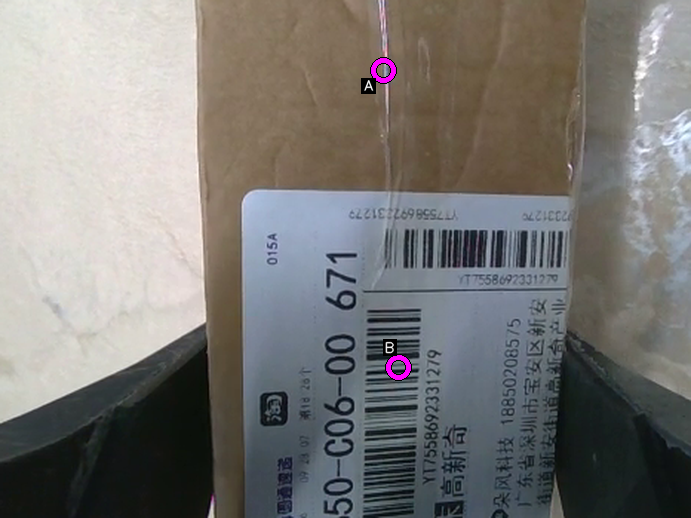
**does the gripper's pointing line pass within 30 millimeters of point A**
nope

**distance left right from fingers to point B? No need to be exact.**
3 millimeters to the right

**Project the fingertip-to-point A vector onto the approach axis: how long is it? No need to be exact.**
14 millimeters

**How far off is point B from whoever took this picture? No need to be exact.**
114 millimeters

